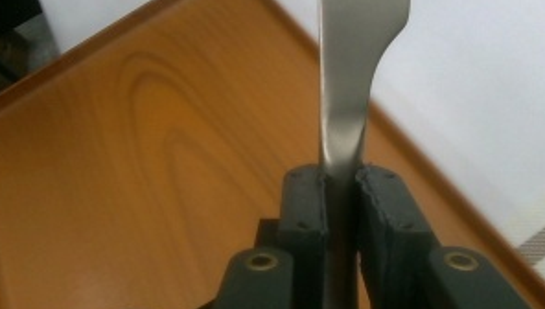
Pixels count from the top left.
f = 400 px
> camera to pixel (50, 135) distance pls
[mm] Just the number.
315
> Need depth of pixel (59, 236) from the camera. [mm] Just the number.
270
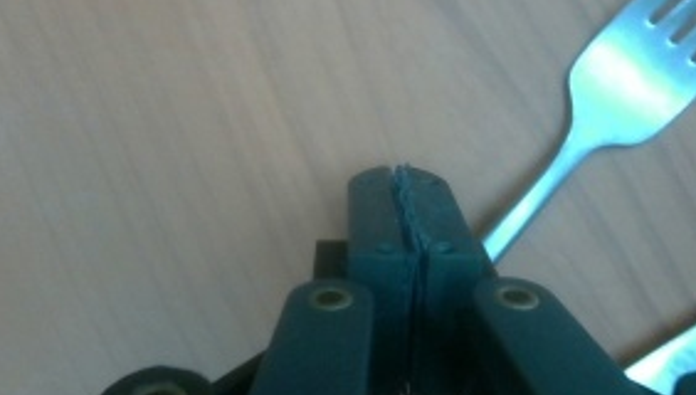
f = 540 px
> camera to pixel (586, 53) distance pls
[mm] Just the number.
112
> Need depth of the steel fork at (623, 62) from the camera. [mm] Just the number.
112
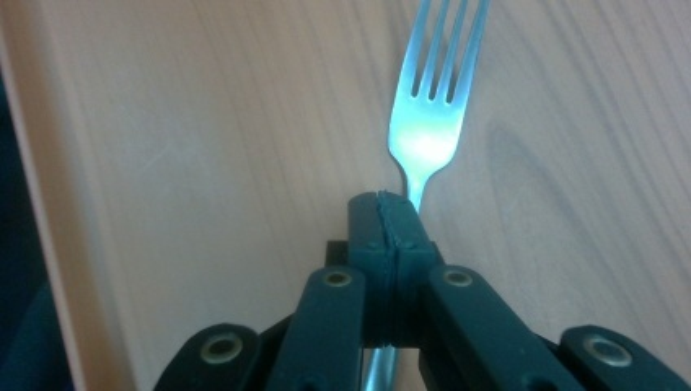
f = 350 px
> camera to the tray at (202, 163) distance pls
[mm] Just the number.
123
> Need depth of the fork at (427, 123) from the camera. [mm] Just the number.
121
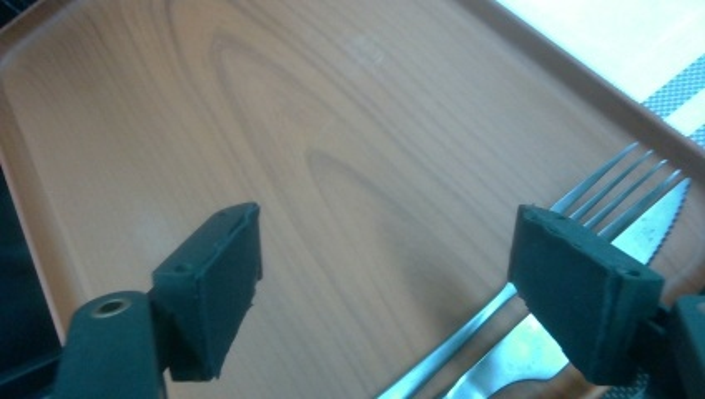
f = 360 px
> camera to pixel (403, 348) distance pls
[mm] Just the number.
149
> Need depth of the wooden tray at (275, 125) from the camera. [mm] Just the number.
194
